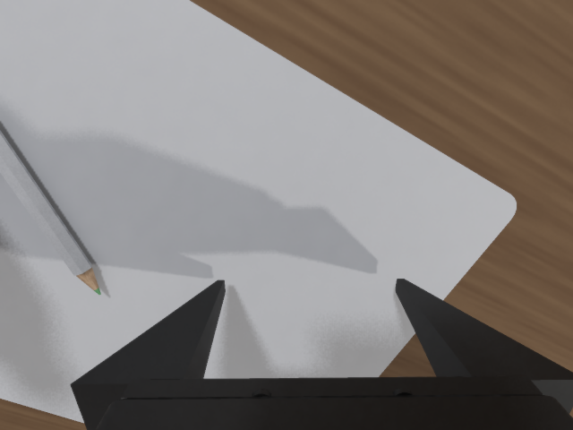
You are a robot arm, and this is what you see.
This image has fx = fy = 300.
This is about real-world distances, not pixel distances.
Any idea how far the point at 366,286 is from the point at 105,128? Round it. Answer: 13 centimeters
How far is the point at 472,269 away from the point at 515,64? Round it. Answer: 9 centimeters
How far is it from the point at 129,284 over to the point at 255,155? Round it. Answer: 9 centimeters
